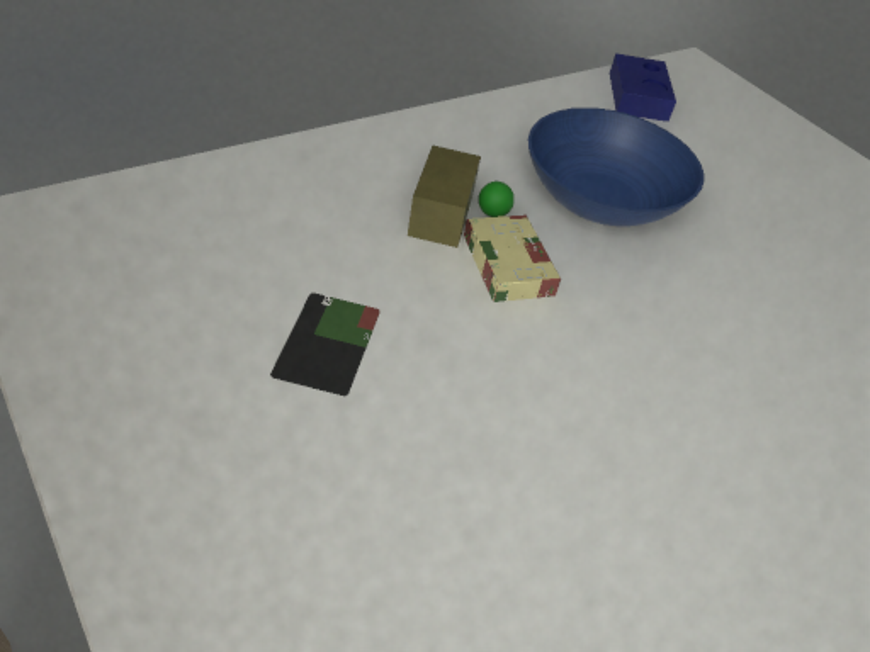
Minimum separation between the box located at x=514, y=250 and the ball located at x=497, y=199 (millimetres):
12 mm
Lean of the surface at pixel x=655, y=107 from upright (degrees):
1 deg
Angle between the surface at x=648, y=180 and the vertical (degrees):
51 deg
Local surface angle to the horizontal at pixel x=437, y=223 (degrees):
90 deg
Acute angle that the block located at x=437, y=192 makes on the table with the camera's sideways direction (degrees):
78 deg
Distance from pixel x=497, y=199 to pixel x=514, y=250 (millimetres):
59 mm
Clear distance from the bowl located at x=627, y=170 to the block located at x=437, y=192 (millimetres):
42 mm
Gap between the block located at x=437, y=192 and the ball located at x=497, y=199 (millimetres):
6 mm
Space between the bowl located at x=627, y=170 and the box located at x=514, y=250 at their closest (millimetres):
32 mm
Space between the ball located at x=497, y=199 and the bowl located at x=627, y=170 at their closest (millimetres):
26 mm
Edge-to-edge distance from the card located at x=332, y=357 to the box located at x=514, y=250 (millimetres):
88 mm
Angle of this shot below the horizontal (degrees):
45 deg
